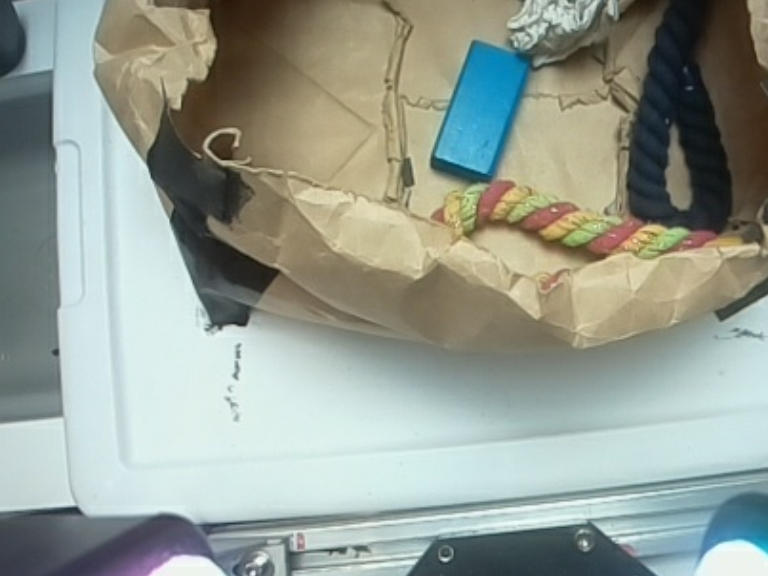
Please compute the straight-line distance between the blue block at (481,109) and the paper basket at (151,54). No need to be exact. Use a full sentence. Measured in 3D, the distance from the blue block to the paper basket is 14cm.
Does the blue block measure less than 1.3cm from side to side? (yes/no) No
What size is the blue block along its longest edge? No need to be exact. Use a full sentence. Along its longest axis, the blue block measures 6cm.
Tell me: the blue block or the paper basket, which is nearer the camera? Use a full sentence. Weighing the blue block against the paper basket for camera distance, the nearer is the paper basket.
